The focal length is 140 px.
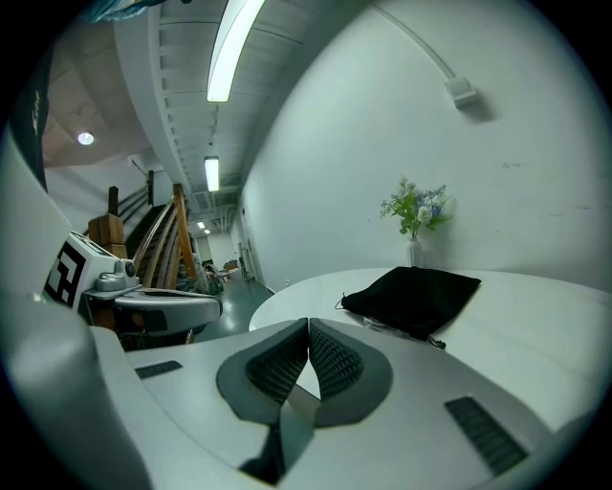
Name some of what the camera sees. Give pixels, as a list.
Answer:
- bag [413,299]

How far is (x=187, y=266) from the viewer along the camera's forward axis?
2177mm

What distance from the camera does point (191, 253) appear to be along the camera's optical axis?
88.61 inches

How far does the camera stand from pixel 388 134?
479 millimetres

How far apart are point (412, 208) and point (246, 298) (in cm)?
315.2

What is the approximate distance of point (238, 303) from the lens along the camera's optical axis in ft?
8.48

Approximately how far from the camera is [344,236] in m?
0.84

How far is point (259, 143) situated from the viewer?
172.0 centimetres

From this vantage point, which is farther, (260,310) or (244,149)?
(244,149)

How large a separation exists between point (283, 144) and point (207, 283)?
330.1cm

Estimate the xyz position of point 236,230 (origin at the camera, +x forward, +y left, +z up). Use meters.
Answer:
(4.157, 2.199, 0.528)

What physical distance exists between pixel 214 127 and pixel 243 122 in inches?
16.75

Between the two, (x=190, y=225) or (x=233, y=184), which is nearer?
(x=233, y=184)

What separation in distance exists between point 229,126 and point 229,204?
2.73 m

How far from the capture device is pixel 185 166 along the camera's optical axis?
2062 millimetres

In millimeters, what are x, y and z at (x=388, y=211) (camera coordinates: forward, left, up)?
(458, -280, 127)

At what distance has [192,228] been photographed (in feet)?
12.37

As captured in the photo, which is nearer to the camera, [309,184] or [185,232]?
[309,184]
